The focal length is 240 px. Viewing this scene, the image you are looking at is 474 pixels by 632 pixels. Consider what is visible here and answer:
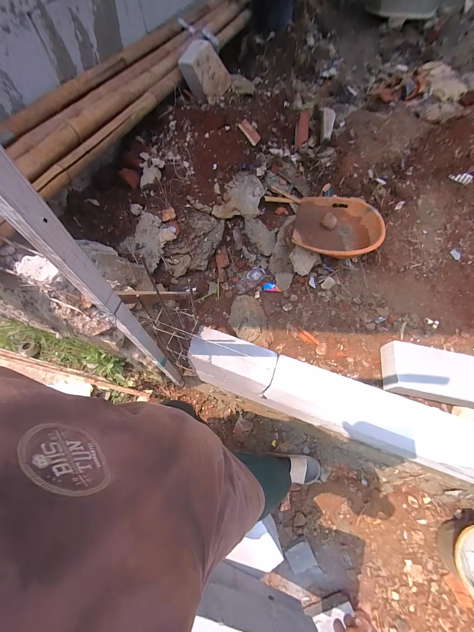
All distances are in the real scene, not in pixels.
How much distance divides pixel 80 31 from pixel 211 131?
56.1 centimetres

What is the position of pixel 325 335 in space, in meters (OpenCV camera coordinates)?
(0.425, 0.095, 1.167)

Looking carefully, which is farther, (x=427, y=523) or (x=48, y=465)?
(x=427, y=523)

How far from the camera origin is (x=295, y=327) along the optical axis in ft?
3.940

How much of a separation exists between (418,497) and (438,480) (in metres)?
0.113

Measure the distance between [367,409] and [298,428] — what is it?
1.828ft

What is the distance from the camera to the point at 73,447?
0.696ft

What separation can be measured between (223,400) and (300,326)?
0.528 meters

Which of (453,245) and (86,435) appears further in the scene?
(453,245)

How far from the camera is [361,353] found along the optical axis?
111.7 centimetres

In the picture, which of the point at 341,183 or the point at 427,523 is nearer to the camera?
the point at 427,523

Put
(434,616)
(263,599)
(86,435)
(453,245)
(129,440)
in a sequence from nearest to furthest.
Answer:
(86,435) → (129,440) → (263,599) → (434,616) → (453,245)

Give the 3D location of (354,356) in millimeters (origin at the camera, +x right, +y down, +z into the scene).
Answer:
(537, 187, 1113)

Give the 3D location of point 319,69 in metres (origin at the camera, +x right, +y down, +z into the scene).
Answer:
(0.530, -1.590, 1.569)

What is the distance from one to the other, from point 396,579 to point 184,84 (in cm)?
235.7

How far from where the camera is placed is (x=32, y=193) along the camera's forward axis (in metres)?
0.256

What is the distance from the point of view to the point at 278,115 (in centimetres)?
139.0

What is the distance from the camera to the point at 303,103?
4.750ft

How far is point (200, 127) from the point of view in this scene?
3.565 ft

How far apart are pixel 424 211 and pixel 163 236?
1.356 m

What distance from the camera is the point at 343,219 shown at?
1315 mm

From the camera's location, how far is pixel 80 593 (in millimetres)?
134

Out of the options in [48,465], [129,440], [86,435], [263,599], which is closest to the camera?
[48,465]
